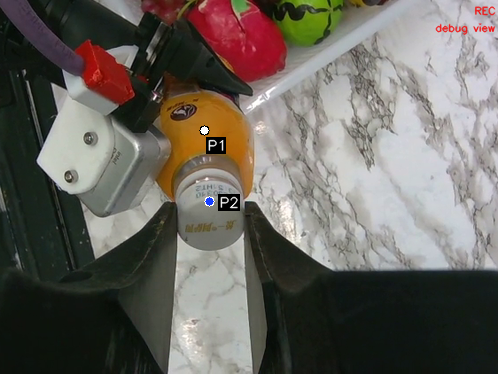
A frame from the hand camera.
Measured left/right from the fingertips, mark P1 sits 0.004 m left.
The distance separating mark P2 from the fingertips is 0.014 m.
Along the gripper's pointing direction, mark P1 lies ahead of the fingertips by 0.040 m.
